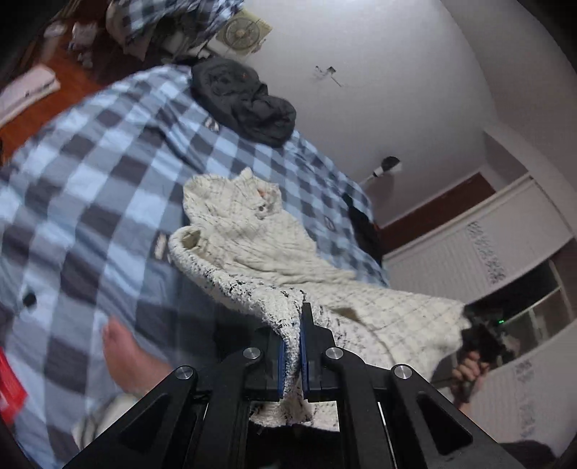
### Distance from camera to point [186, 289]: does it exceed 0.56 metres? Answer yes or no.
No

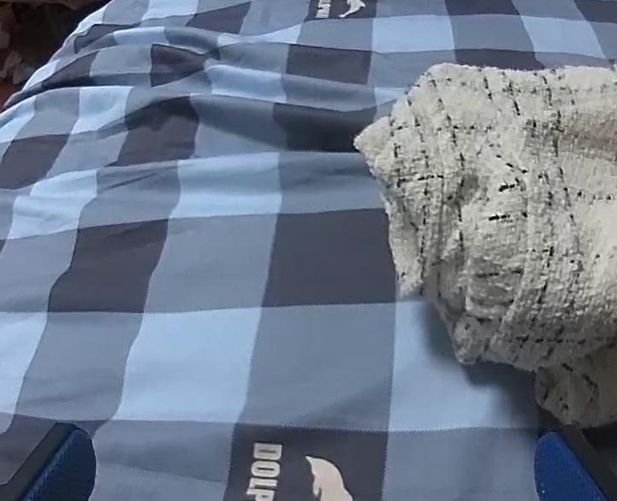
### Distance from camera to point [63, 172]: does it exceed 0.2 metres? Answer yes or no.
Yes

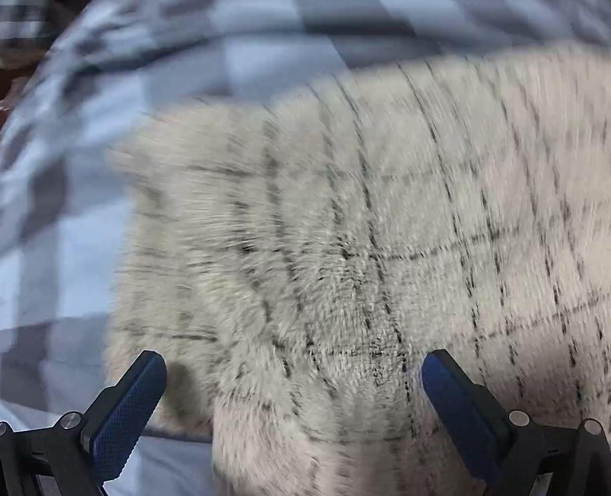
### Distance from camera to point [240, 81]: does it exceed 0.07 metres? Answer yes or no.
Yes

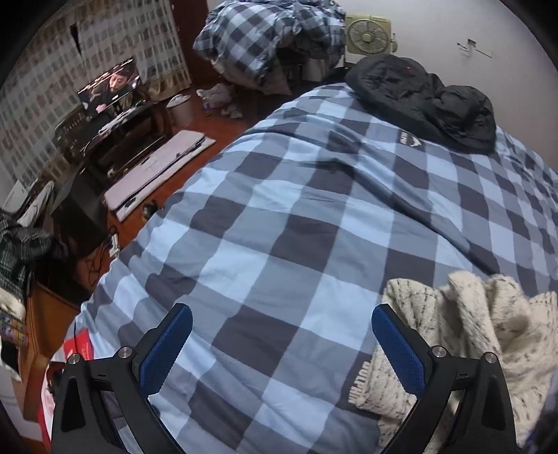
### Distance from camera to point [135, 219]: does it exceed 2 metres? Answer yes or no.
No

